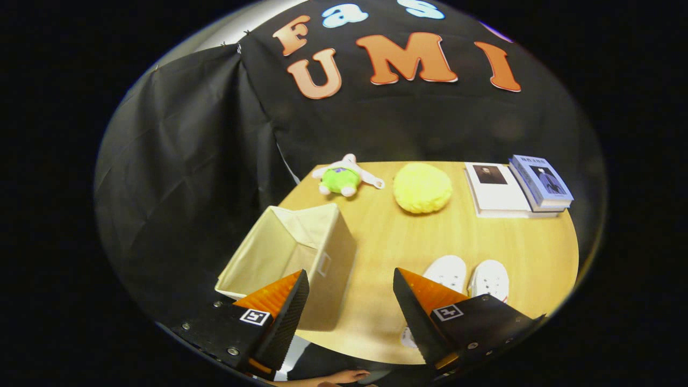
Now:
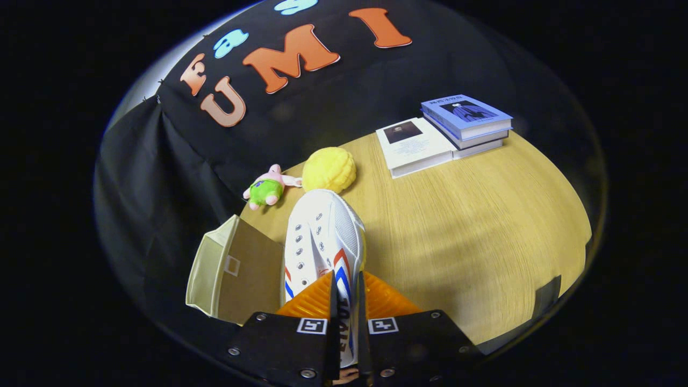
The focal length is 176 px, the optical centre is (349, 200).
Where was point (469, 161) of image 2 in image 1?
[533, 222]
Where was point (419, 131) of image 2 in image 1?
[504, 181]
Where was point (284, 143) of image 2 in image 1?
[364, 136]
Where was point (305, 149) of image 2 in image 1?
[384, 149]
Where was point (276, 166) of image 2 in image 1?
[352, 157]
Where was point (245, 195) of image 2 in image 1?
[314, 175]
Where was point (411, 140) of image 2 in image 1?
[499, 187]
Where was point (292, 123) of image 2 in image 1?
[385, 121]
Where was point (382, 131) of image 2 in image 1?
[472, 166]
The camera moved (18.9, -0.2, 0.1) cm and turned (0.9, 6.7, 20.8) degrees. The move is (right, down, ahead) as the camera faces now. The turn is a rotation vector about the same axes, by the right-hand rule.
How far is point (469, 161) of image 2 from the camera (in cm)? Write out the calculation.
In image 1: (533, 222)
Lens distortion: too large to triangulate
Depth by eye ≈ 33.4 cm
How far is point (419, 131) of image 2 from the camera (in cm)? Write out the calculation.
In image 1: (504, 181)
Lens distortion: too large to triangulate
Depth by eye ≈ 46.2 cm
